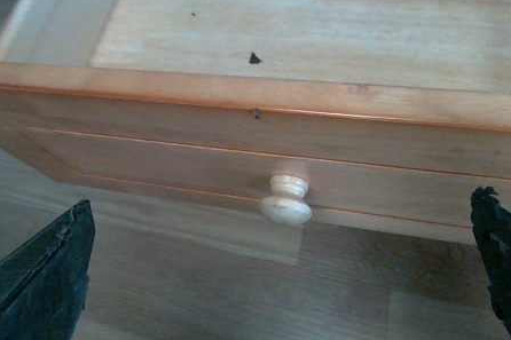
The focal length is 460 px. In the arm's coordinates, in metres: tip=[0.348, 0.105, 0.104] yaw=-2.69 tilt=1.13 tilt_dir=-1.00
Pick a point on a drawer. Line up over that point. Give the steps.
Drawer: at (363, 9)
Where the gripper would land: (328, 324)
Error right in the picture ≈ 0.044 m
Error up in the picture ≈ 0.194 m
Picture right, in the arm's axes = (cos(yaw), sin(yaw)) = (cos(-2.69), sin(-2.69)) = (-0.900, -0.436)
Picture up, in the arm's axes = (-sin(yaw), cos(yaw)) = (0.436, -0.900)
Move = error right × picture right + error up × picture up = 0.044 × (-0.900, -0.436) + 0.194 × (0.436, -0.900) = (0.045, -0.194) m
Goal = tip + move = (0.348, 0.105) + (0.045, -0.194) = (0.393, -0.089) m
Length of the move = √(0.045² + (-0.194)²) = 0.199 m
Already lined up (within 0.02 m)? 0.199 ≥ 0.02, so no
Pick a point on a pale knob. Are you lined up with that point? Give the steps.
Pale knob: at (287, 207)
Where the gripper would land: (328, 324)
Error right in the picture ≈ -0.011 m
Error up in the picture ≈ 0.041 m
Picture right, in the arm's axes = (cos(yaw), sin(yaw)) = (cos(-2.69), sin(-2.69)) = (-0.900, -0.436)
Picture up, in the arm's axes = (-sin(yaw), cos(yaw)) = (0.436, -0.900)
Move = error right × picture right + error up × picture up = -0.011 × (-0.900, -0.436) + 0.041 × (0.436, -0.900) = (0.028, -0.032) m
Goal = tip + move = (0.348, 0.105) + (0.028, -0.032) = (0.376, 0.073) m
Length of the move = √(0.028² + (-0.032)²) = 0.043 m
Lined up (within 0.02 m)? 0.043 ≥ 0.02, so no
